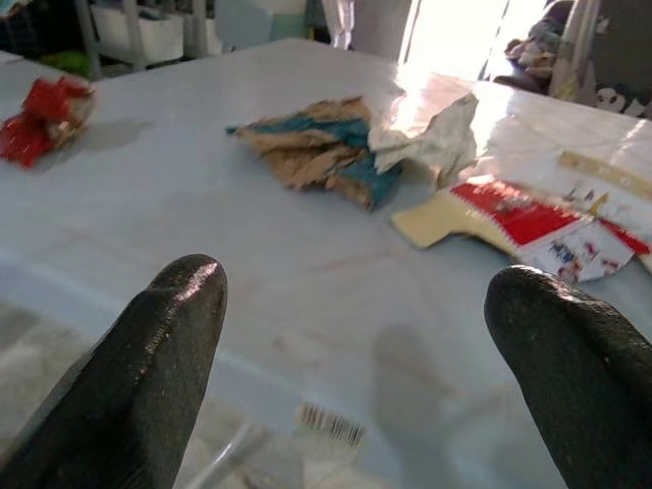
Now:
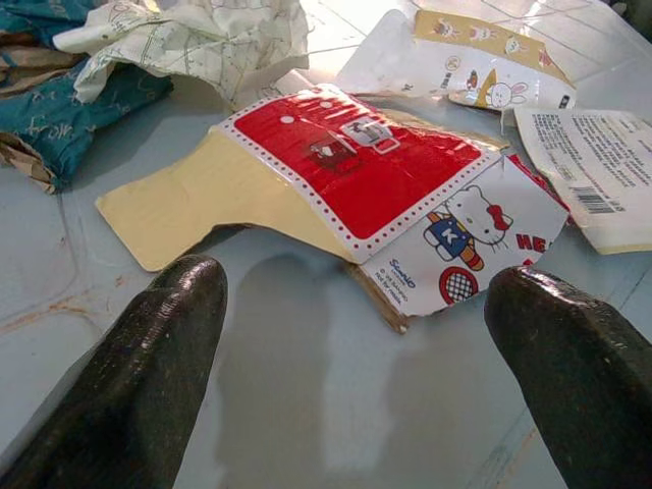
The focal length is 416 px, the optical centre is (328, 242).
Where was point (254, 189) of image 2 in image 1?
[465, 219]
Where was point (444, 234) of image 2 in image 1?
[560, 252]
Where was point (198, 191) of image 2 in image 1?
[437, 217]
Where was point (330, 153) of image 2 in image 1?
[501, 208]
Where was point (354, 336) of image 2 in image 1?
hidden
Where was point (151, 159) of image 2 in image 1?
[406, 203]
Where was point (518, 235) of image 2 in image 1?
[603, 259]
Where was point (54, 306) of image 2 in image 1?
[388, 251]
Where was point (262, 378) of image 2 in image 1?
[478, 290]
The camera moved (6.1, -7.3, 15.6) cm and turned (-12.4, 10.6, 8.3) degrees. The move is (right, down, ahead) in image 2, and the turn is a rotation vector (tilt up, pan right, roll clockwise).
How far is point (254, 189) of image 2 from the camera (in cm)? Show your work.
Match in image 1: (465, 219)
Lens distortion: small
With the camera's turn undone = (465, 219) rotated by (12.4, -10.6, -8.3) degrees = (376, 115)
Disparity in x = 376 - 254 = 122 px
Pixels from centre = 376 - 328 = 48 px
Depth = (focal length × move right - pixels from centre × move ahead) / disparity = (416 × 6.1 - 48 × 15.6) / 122 = (2537.6 - 748.8) / 122 = 1788.8 / 122 = 14.7 cm
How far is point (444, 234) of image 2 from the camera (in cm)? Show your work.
Match in image 1: (560, 252)
Lens distortion: small
With the camera's turn undone = (560, 252) rotated by (12.4, -10.6, -8.3) degrees = (465, 137)
Disparity in y = 137 - 234 = -97 px
Pixels from centre = 137 - 242 = -105 px
Depth = (focal length × move down - pixels from centre × move ahead) / disparity = (416 × (-7.3) - (-105) × 15.6) / (-97) = (-3036.8 - (-1638)) / (-97) = -1398.8 / (-97) = 14.4 cm
